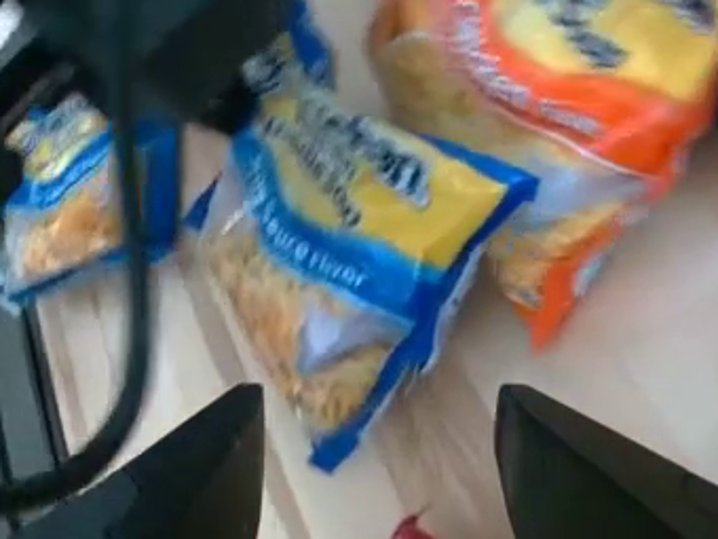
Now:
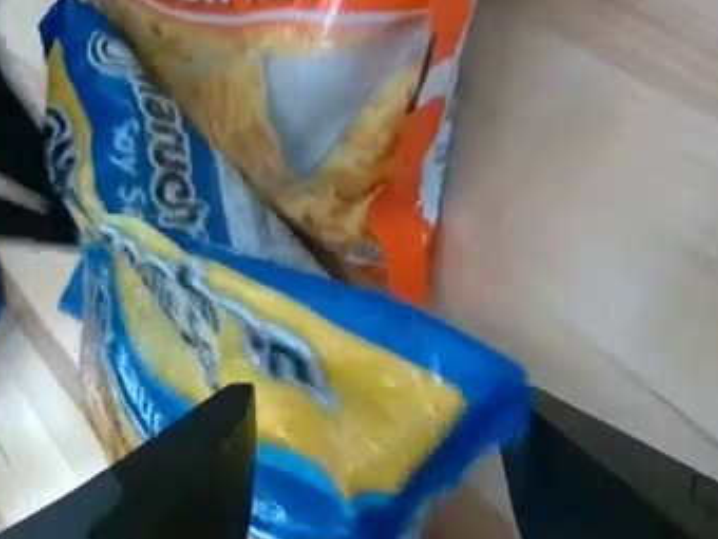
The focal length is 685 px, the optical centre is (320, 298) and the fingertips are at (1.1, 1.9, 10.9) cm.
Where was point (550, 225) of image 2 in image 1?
[670, 346]
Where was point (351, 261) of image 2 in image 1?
[511, 297]
